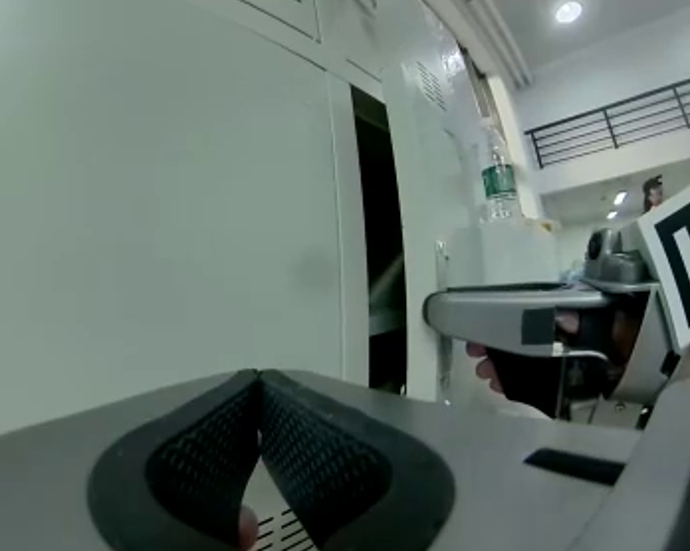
Depth of the spot at (147, 8) from the viewer (inches)? Answer: 3.9 inches
Compare the spot at (292, 248) with the spot at (244, 349): which one is closer to the camera? Answer: The spot at (244, 349)
in the picture how much farther away the spot at (177, 36) is than the spot at (48, 34)
I need it in inches. Answer: 2.0 inches
Pick the farther one: the spot at (336, 373) or the spot at (191, 129). Answer: The spot at (336, 373)
Measure how far the spot at (292, 248) and the spot at (48, 34) are from each other. I need it in inches. Answer: 6.8 inches
Not the pixel distance, the real one: how far is the spot at (177, 36) from the spot at (191, 129) (inches)? Answer: 2.4 inches
